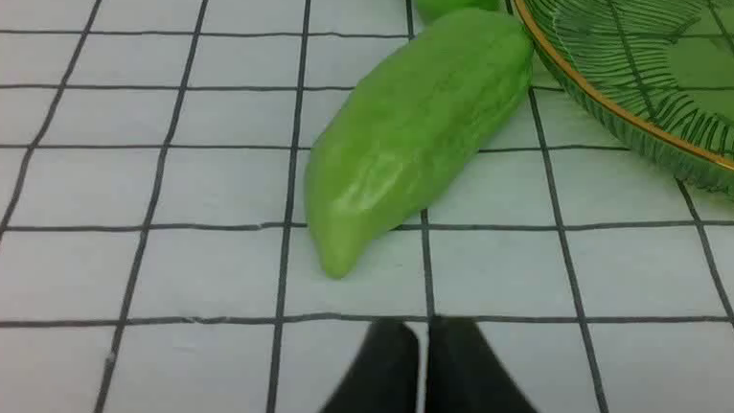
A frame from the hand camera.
### From this vantage point, how far off is the spot at (690, 24)? Round it.
39 centimetres

### If I'm looking through this camera, how far away is the spot at (689, 217)? Round it.
30 centimetres

### Which one's further back, the spot at (393, 4) or the spot at (251, 334)?
the spot at (393, 4)

### How far is the spot at (690, 24) to the spot at (689, 217)? Round it.
13 centimetres

### Depth-wise, which is further back, the spot at (498, 366) or the spot at (44, 397)?
the spot at (44, 397)

### Is it more than 60 centimetres from the camera to the spot at (406, 23)? True or false?
false

